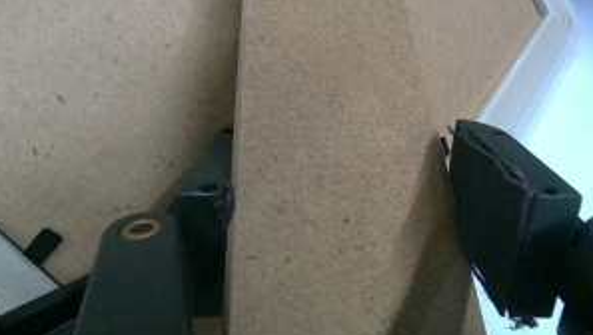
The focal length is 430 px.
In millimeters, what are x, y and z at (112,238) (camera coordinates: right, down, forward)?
(-27, 11, 67)

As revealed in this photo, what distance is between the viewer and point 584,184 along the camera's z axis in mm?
180

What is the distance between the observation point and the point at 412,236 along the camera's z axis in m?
0.084

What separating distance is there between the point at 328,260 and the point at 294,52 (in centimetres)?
4.5

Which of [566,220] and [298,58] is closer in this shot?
[566,220]

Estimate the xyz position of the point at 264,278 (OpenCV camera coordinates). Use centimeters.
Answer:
(-0.5, 1.9, 7.5)

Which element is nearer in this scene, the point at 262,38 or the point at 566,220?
the point at 566,220

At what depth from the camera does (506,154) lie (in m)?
0.080

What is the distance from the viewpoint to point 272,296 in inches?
2.93

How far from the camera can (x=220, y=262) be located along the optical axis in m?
0.077

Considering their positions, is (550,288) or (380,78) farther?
(380,78)

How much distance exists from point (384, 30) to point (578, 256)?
0.211 feet

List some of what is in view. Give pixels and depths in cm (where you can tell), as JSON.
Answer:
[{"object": "sheet", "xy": [324, 98], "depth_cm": 9.0}, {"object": "stand", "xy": [334, 148], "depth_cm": 8.6}, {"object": "board", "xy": [52, 50]}]

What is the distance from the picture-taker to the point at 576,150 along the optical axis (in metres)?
0.188

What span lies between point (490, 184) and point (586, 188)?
134 mm

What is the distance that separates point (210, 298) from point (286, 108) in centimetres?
3.8

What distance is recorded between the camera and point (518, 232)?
7.1cm

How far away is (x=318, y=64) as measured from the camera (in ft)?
0.307
